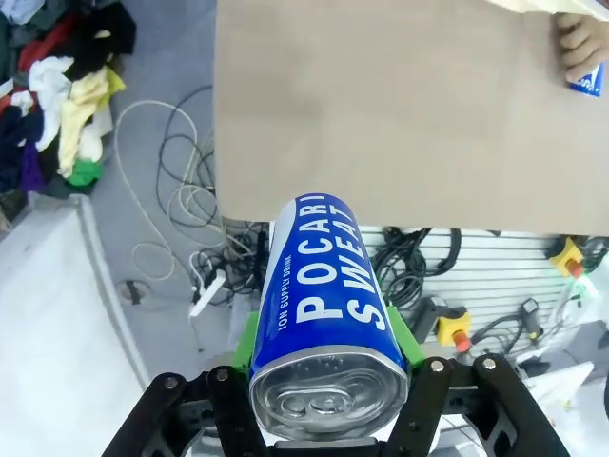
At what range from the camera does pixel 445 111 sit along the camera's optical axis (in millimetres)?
410

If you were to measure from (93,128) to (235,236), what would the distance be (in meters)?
0.77

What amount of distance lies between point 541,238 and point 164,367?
2239 mm

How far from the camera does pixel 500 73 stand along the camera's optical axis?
0.38 metres

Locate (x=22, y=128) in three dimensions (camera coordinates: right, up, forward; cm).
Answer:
(-102.1, 38.2, 89.8)

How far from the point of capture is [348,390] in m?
0.10

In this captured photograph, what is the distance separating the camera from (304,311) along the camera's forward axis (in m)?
0.11

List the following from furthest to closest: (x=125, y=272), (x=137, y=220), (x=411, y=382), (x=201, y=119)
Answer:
(x=125, y=272), (x=137, y=220), (x=201, y=119), (x=411, y=382)

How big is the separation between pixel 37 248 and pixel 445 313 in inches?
56.57

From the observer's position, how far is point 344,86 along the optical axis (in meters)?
0.39

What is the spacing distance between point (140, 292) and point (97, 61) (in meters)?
1.21

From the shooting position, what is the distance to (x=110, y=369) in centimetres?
164.7

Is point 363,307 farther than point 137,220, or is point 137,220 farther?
point 137,220

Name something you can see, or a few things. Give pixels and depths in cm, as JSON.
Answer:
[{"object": "held can", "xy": [328, 285], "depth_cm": 11.6}]

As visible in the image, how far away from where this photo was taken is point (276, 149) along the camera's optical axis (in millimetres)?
428

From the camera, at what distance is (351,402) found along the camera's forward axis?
0.10m

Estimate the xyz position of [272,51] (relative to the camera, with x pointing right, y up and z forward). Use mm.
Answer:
(-38, 212, 363)

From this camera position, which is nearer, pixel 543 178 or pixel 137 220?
pixel 543 178
